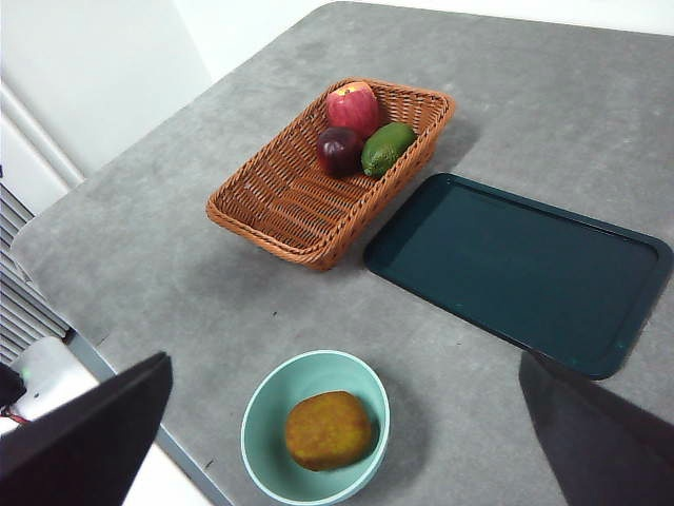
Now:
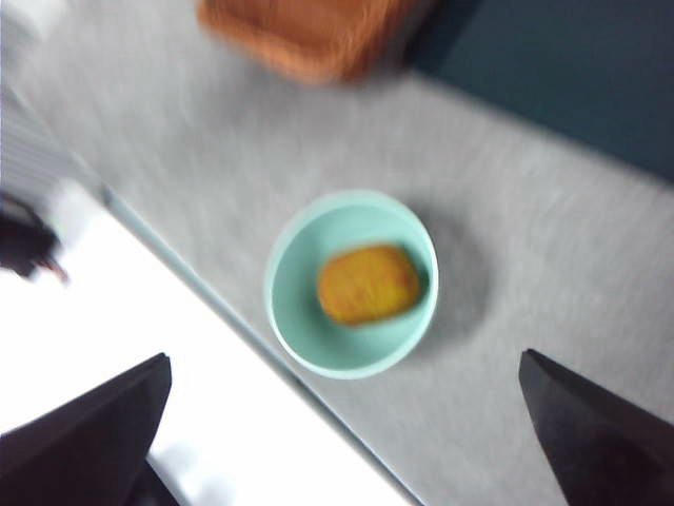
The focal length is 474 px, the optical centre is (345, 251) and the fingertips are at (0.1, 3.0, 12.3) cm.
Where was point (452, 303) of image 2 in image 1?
[397, 451]
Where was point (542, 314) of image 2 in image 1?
[470, 462]
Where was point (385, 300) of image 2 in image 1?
[344, 441]
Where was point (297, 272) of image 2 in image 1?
[267, 414]
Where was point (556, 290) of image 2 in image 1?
[479, 442]
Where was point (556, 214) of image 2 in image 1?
[476, 380]
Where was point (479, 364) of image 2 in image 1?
[420, 505]
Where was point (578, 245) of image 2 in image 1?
[493, 405]
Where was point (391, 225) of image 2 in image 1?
[351, 377]
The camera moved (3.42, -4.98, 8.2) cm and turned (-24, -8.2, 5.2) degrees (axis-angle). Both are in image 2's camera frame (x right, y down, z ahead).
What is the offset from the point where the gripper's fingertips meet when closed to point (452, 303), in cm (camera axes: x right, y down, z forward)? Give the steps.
Match in image 1: (397, 451)
Lens distortion: small
With the camera's turn undone = (397, 451) rotated by (24, 8.2, -5.2) degrees = (470, 236)
Shift in y = 236 − 303 = -67 px
Pixels from centre = 236 − 251 = -15 px
Depth = (focal length × move down − pixels from centre × move ahead) / shift = (474 × (-4.98) − (-15) × 8.2) / (-67) = (-2360.52 − (-123)) / (-67) = -2237.52 / (-67) = 33.4 cm
Right of the camera = (x − centre x) × depth / focal length = (452 − 345) × 33.4 / 474 = 7.5 cm
Down from the camera = (y − centre y) × depth / focal length = (303 − 251) × 33.4 / 474 = 3.7 cm
From the fingertips = (right, down, depth) − fingertips = (7.5, 3.7, 33.4) − (0.1, 3.0, 12.3) = (7.4, 0.7, 21.1) cm
Between the fingers? no
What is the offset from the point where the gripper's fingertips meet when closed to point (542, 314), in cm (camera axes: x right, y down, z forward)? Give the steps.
Match in image 1: (470, 462)
Lens distortion: small
With the camera's turn undone = (470, 462) rotated by (24, 8.2, -5.2) degrees = (542, 241)
Shift in y = 241 − 314 = -73 px
Pixels from centre = 241 − 251 = -10 px
Depth = (focal length × move down − pixels from centre × move ahead) / shift = (474 × (-4.98) − (-10) × 8.2) / (-73) = (-2360.52 − (-82)) / (-73) = -2278.52 / (-73) = 31.2 cm
Right of the camera = (x − centre x) × depth / focal length = (542 − 345) × 31.2 / 474 = 13.0 cm
Down from the camera = (y − centre y) × depth / focal length = (314 − 251) × 31.2 / 474 = 4.1 cm
From the fingertips = (right, down, depth) − fingertips = (13.0, 4.1, 31.2) − (0.1, 3.0, 12.3) = (12.9, 1.1, 18.9) cm
Between the fingers? no
